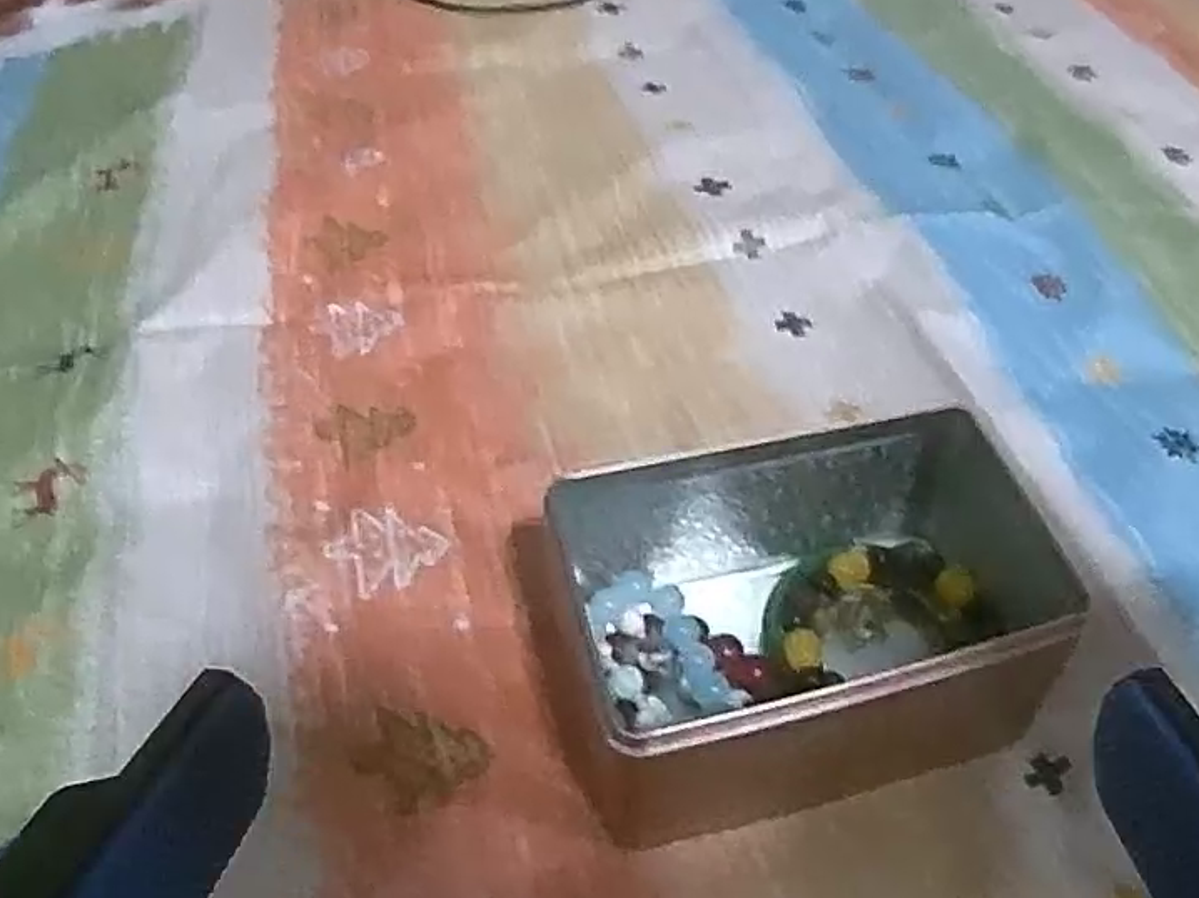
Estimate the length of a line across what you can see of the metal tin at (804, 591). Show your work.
Real span ~ 11.0 cm
Opposite edges: (768, 443), (854, 791)
Apparent span = sqrt((854 - 768)**2 + (791 - 443)**2) = 358 px
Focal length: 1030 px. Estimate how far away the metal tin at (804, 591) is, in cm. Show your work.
Depth = focal length * real span / apparent span = 1030 * 11.0 / 358 = 31.6 cm
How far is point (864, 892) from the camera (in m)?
0.27
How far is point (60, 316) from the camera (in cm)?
42.5
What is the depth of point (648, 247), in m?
0.49
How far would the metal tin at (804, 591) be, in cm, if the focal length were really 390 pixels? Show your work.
Depth = focal length * real span / apparent span = 390 * 11.0 / 358 = 12.0 cm
